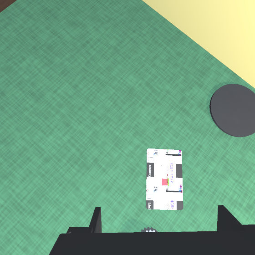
[INFO] point (137, 86) camera distance (millimeters): 319
[INFO] more distant: point (0, 206) or point (100, 67): point (100, 67)
[INFO] the coaster @ (234, 110) distance from viewpoint (millimeters): 321
[INFO] camera depth of the card @ (164, 179) (millimeters): 289
[INFO] nearer the camera, point (240, 67) or point (71, 152): point (71, 152)
[INFO] point (100, 74) camera range (millimeters): 318
[INFO] point (43, 42) camera distance (millimeters): 321
